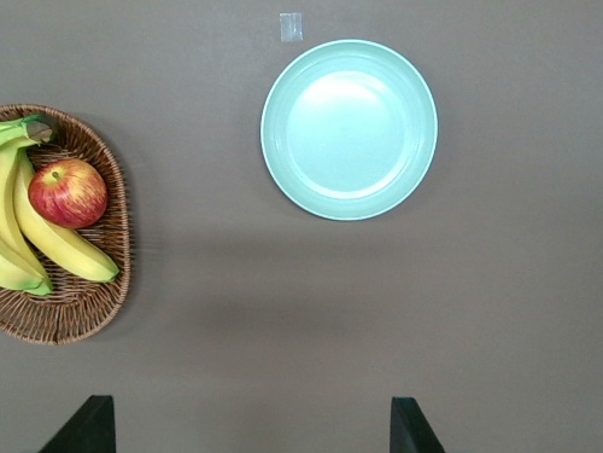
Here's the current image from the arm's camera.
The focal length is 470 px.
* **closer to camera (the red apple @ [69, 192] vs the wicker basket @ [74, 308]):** red apple
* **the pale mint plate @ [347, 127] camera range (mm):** 538
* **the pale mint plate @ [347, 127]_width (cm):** 20
